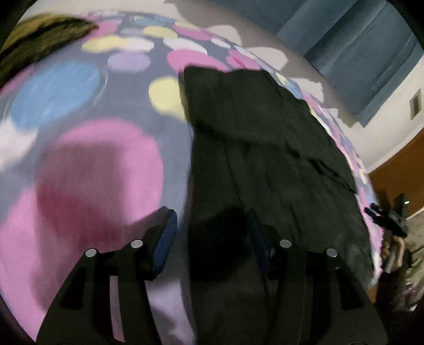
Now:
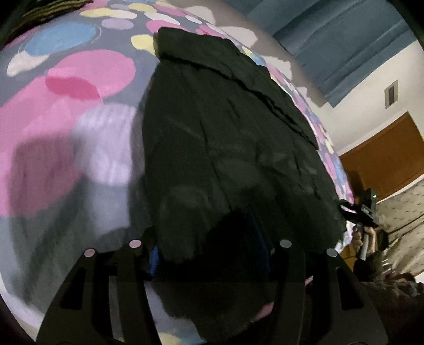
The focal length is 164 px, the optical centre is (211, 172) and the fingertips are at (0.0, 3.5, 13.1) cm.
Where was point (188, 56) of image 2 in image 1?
[233, 127]
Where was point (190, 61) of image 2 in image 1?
[238, 139]
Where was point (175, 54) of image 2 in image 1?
[215, 124]
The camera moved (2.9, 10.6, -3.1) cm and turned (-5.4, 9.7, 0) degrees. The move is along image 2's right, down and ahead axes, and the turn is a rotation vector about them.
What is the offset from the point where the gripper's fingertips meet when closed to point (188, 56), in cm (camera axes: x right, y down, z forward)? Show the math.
Same point in image 1: (233, 127)
Lens distortion: too large to triangulate
Depth by eye ≈ 20.7 cm
Right of the camera ≈ -3.6 cm
Down from the camera ≈ -18.1 cm
From the fingertips = (right, down, depth) - fingertips = (-3.6, -18.1, 20.7) - (0.0, 3.5, 13.1) = (-3.6, -21.6, 7.6) cm
If I closed now, would that point be between the fingertips? no
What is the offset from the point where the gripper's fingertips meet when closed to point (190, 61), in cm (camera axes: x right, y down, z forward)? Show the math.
Same point in image 1: (238, 139)
Lens distortion: too large to triangulate
Depth by eye ≈ 20.3 cm
Right of the camera ≈ -3.2 cm
Down from the camera ≈ -16.6 cm
From the fingertips = (right, down, depth) - fingertips = (-3.2, -16.6, 20.3) - (0.0, 3.5, 13.1) = (-3.2, -20.1, 7.2) cm
If I closed now, would that point be between the fingertips? no
